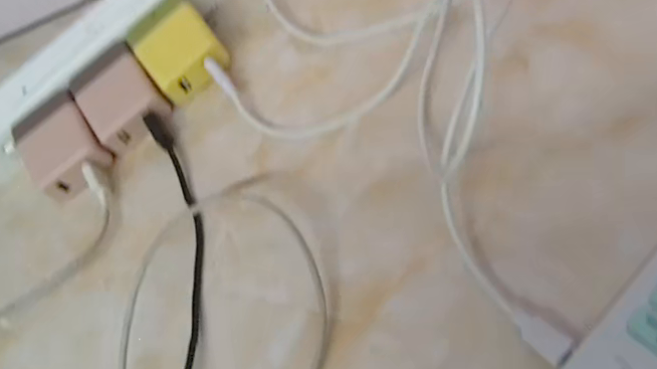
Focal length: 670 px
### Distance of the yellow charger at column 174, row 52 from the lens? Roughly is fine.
About 38cm

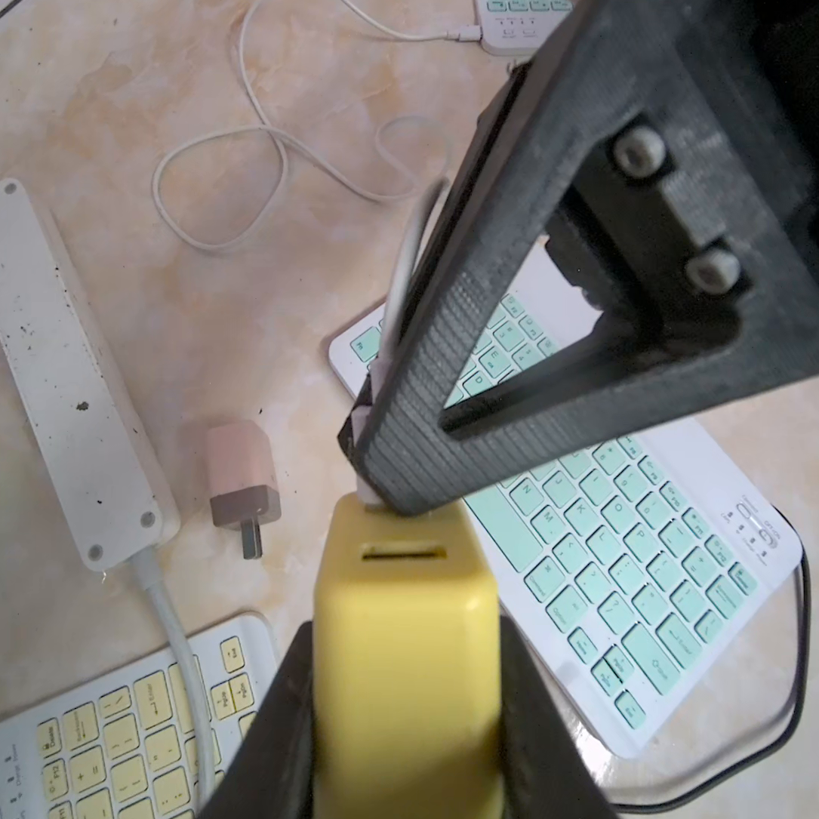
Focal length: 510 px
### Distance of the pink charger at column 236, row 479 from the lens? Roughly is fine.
About 24cm

